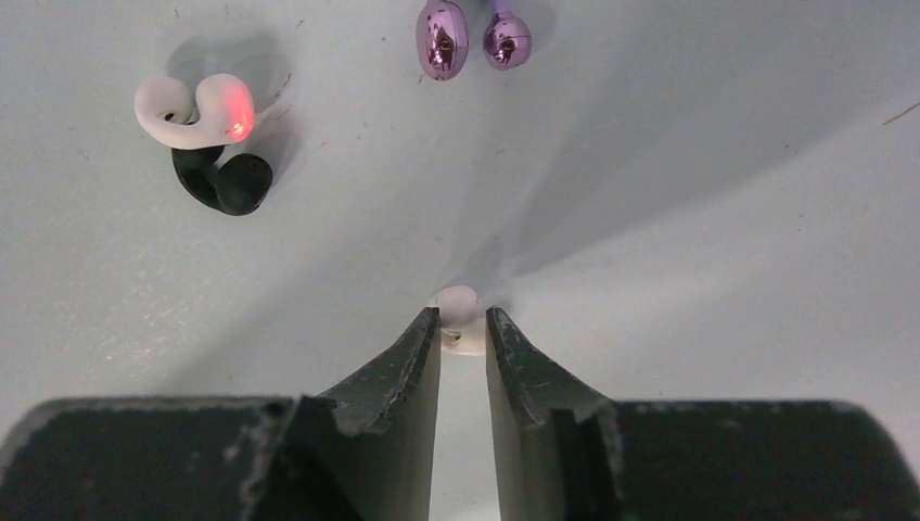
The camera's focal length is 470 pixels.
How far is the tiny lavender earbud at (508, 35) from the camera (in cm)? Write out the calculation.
Physical span: about 1.2 cm
Edges: (484, 35), (531, 35)
Span in the image = 531 - 484 = 47 px
Depth = focal length * physical span / span in the image = 470 * 1.2 / 47 = 12.0 cm
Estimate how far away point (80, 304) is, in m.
0.150
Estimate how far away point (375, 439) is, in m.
0.045
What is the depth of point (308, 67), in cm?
12.3
